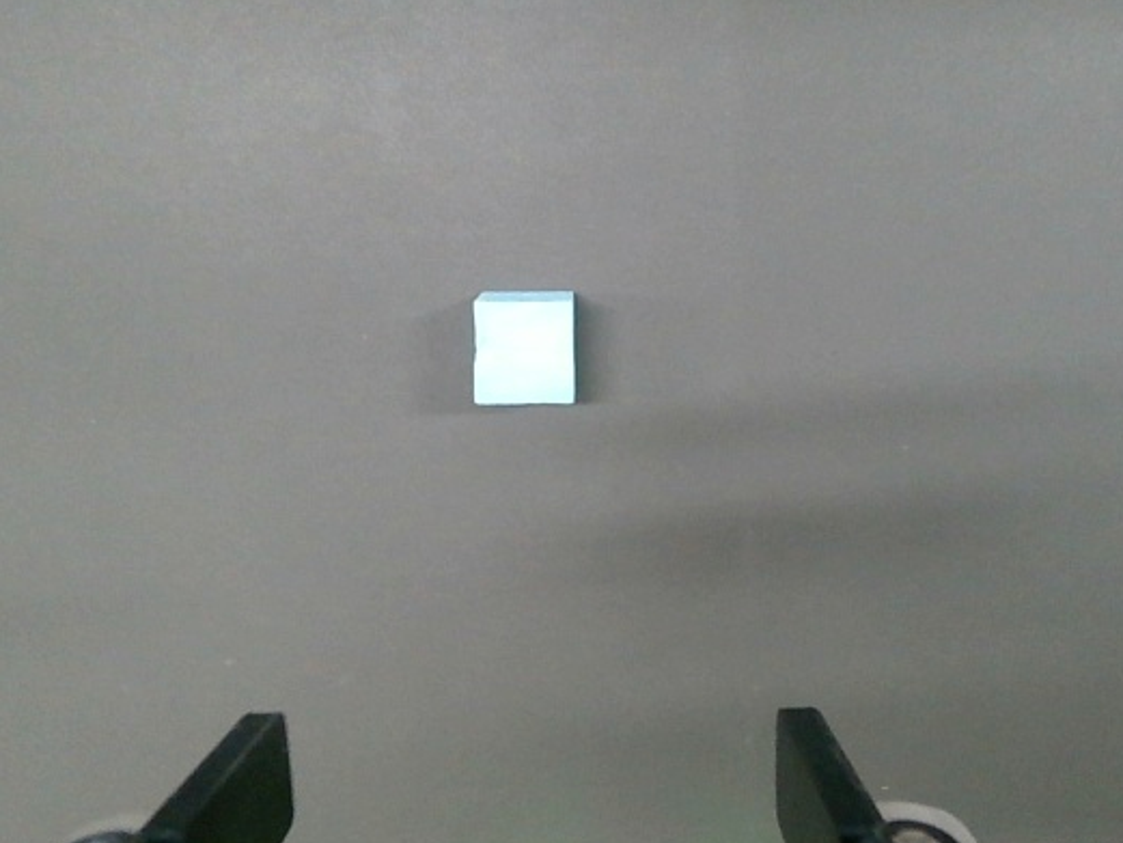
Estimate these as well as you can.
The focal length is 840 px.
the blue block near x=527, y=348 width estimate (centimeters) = 6.1
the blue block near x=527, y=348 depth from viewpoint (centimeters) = 48.8
